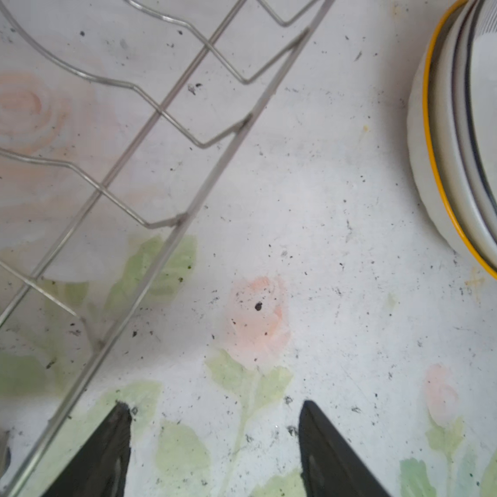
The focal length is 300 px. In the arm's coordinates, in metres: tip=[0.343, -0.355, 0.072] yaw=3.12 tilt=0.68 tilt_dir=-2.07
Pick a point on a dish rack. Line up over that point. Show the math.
Dish rack: pixel (102, 341)
Where the gripper would land: (173, 376)
Error right in the image ≈ -0.033 m
Error up in the image ≈ 0.017 m
Image right, in the arm's axes = (cos(yaw), sin(yaw)) = (cos(3.12), sin(3.12)) = (-1.000, 0.022)
Image up, in the arm's axes = (-sin(yaw), cos(yaw)) = (-0.022, -1.000)
Move = error right × image right + error up × image up = -0.033 × (-1.000, 0.022) + 0.017 × (-0.022, -1.000) = (0.033, -0.018) m
Target = tip + move = (0.343, -0.355) + (0.033, -0.018) = (0.376, -0.373) m
Length of the move = √(0.033² + (-0.018)²) = 0.038 m
Already lined up (within 0.02 m)? 0.038 ≥ 0.02, so no
